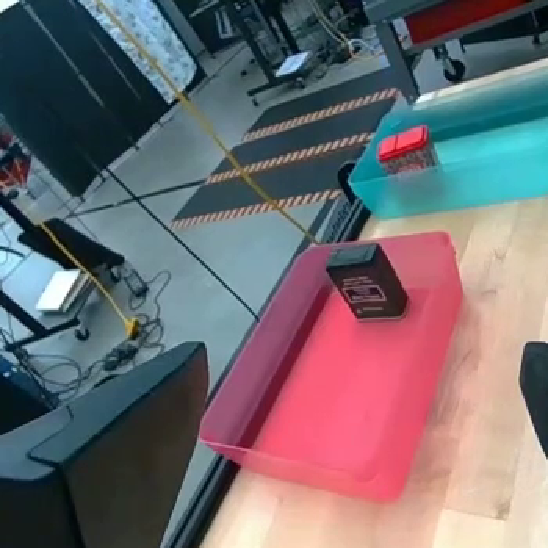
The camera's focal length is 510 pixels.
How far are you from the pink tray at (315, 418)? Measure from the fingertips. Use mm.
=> About 395 mm.
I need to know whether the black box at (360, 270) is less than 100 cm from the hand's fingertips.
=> yes
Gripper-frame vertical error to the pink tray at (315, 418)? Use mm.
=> Down: 234 mm.
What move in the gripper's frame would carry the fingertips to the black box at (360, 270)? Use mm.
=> Right: 31 mm; down: 103 mm; forward: 381 mm.
